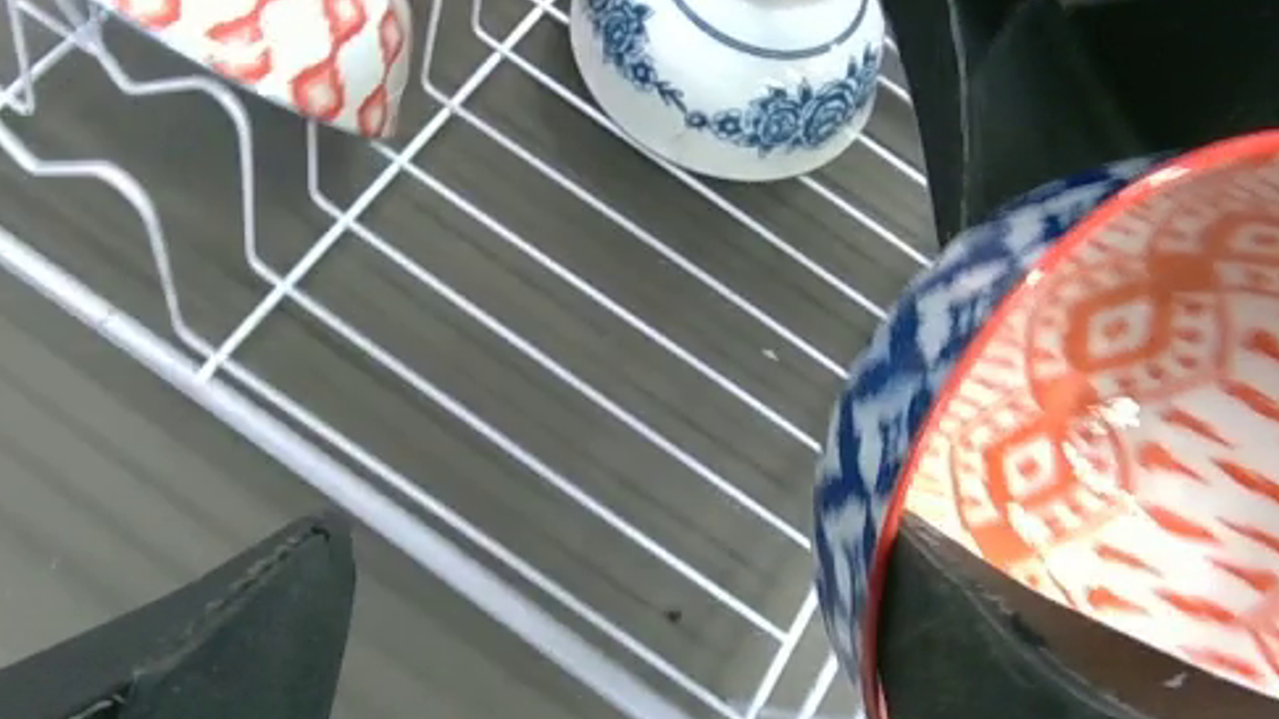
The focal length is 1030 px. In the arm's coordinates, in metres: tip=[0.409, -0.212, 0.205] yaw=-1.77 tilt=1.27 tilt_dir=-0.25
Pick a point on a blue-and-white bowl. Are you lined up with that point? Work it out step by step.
Blue-and-white bowl: at (725, 17)
Where the gripper would land if it went straight down: (519, 690)
Error right in the picture ~ 0.052 m
Error up in the picture ~ 0.195 m
Picture right, in the arm's axes = (cos(yaw), sin(yaw)) = (cos(-1.77), sin(-1.77)) = (-0.198, -0.980)
Picture up, in the arm's axes = (-sin(yaw), cos(yaw)) = (0.980, -0.198)
Move = error right * picture right + error up * picture up = 0.052 * (-0.198, -0.980) + 0.195 * (0.980, -0.198) = (0.181, -0.090) m
Goal = tip + move = (0.409, -0.212) + (0.181, -0.090) = (0.590, -0.302) m
Length of the move = sqrt(0.181**2 + (-0.090)**2) = 0.202 m
Lined up (within 0.02 m)? 0.202 >= 0.02, so no
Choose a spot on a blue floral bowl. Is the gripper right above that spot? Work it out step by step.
Blue floral bowl: at (917, 348)
Where the gripper would land if it went straight down: (519, 690)
Error right in the picture ~ 0.037 m
Error up in the picture ~ 0.018 m
Picture right, in the arm's axes = (cos(yaw), sin(yaw)) = (cos(-1.77), sin(-1.77)) = (-0.198, -0.980)
Picture up, in the arm's axes = (-sin(yaw), cos(yaw)) = (0.980, -0.198)
Move = error right * picture right + error up * picture up = 0.037 * (-0.198, -0.980) + 0.018 * (0.980, -0.198) = (0.010, -0.040) m
Goal = tip + move = (0.409, -0.212) + (0.010, -0.040) = (0.419, -0.252) m
Length of the move = sqrt(0.010**2 + (-0.040)**2) = 0.041 m
Lined up (within 0.02 m)? 0.041 >= 0.02, so no
